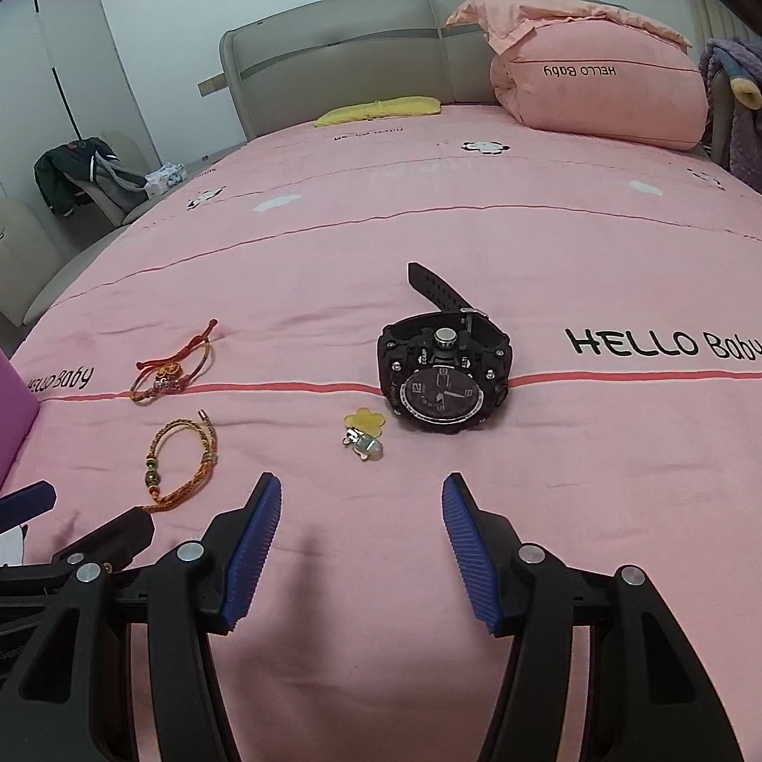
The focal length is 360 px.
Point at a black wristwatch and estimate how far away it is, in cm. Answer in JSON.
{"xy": [445, 363], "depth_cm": 15.0}
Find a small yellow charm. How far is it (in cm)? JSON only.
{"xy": [367, 421], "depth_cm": 18.5}
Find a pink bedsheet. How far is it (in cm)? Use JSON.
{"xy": [357, 662], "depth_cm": 10.8}
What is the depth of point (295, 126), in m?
1.20
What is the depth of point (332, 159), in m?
0.62
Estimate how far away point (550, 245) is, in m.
0.26
